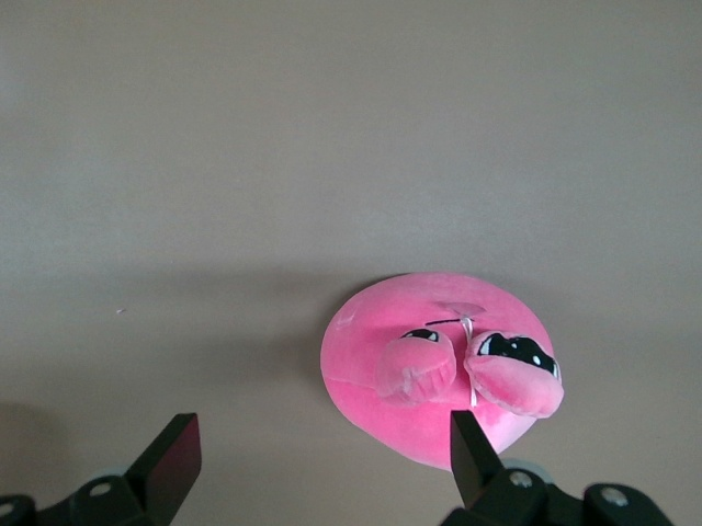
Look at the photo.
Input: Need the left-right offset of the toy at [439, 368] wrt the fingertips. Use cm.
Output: 5.8 centimeters to the right
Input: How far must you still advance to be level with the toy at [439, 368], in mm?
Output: 65 millimeters
